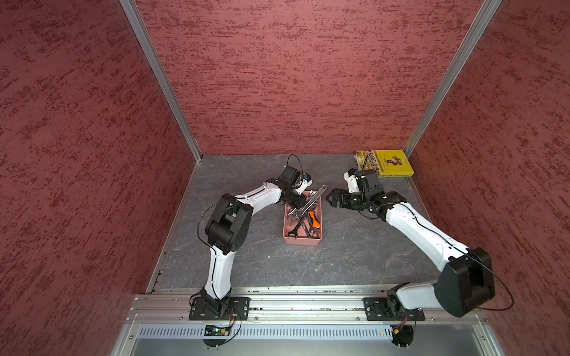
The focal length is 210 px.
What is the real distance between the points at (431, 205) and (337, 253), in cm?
54.0
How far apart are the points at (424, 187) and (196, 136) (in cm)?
122.6
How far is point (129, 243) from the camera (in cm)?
74.9
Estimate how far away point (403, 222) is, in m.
0.538
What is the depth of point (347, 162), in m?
1.213
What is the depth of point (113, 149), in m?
0.676
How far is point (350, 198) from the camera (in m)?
0.740
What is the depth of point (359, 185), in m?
0.674
